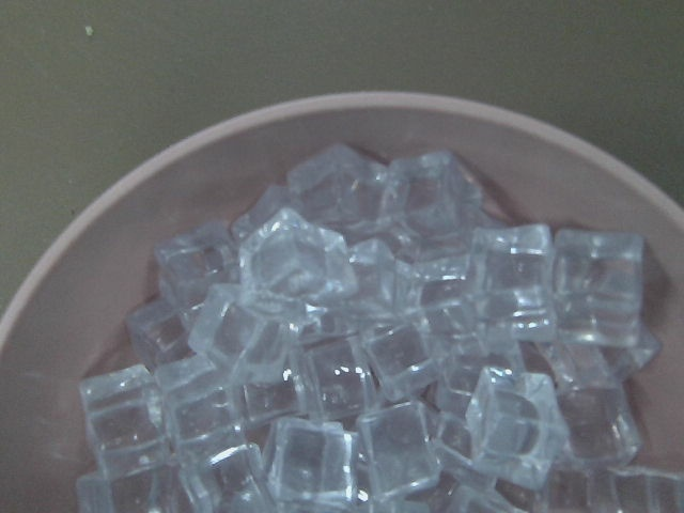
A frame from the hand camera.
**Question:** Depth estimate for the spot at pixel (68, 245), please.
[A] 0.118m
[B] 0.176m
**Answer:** A

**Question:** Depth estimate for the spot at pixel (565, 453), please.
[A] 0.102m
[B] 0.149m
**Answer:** B

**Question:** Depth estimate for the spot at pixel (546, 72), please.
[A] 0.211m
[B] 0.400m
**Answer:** A

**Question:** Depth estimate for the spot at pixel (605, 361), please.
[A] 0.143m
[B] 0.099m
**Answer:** A

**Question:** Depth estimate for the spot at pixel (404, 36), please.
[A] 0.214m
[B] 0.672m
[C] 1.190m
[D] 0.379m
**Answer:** A

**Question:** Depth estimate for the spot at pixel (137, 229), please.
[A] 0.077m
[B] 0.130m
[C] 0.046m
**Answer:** B

